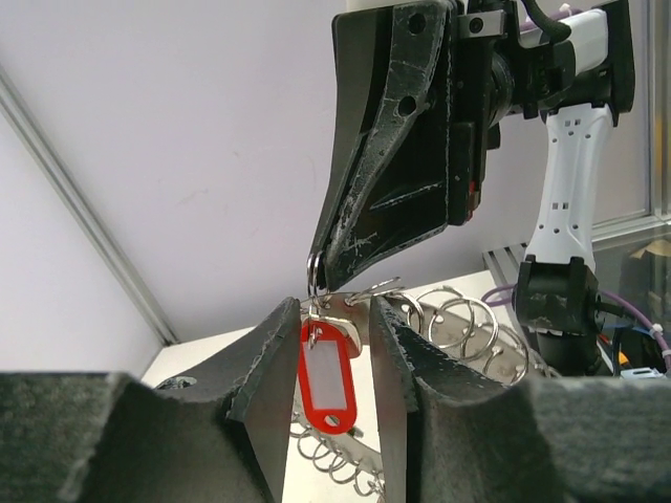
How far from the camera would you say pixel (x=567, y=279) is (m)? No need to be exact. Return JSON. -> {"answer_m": 0.42}
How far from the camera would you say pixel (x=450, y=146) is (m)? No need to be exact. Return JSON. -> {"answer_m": 0.19}
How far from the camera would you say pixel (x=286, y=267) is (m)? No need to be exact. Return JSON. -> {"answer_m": 0.83}
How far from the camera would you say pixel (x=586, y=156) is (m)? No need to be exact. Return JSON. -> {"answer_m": 0.44}
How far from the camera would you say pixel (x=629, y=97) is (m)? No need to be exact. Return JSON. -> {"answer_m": 0.46}
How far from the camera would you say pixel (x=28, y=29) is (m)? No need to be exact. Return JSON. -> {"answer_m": 0.66}
